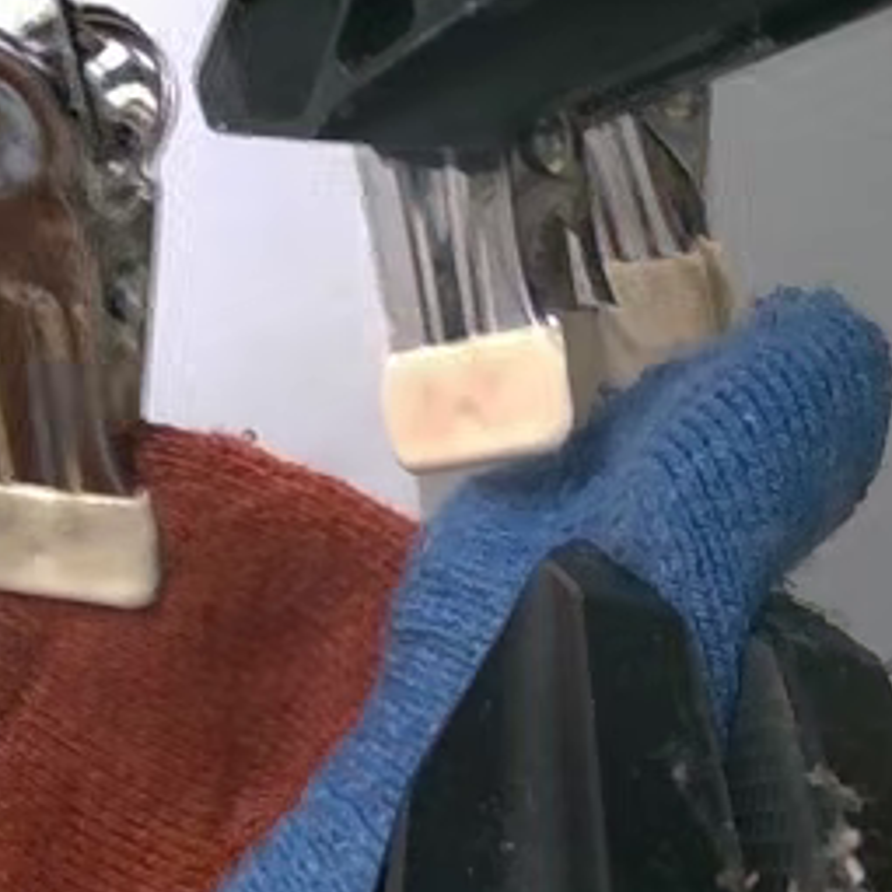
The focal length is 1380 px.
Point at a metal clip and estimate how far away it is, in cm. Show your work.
Position in the image: (550, 271)
Edges: (397, 320), (719, 252)
Size in pixels = sqrt((719 - 397)^2 + (320 - 252)^2) = 329 px
True size: about 3.1 cm
Depth = focal length * true size / size in pixels = 1380 * 3.1 / 329 = 13.0 cm
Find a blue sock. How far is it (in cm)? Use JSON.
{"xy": [715, 477], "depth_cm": 9.4}
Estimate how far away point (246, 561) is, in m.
0.124
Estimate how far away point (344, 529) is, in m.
0.122
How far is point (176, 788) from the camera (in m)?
0.131
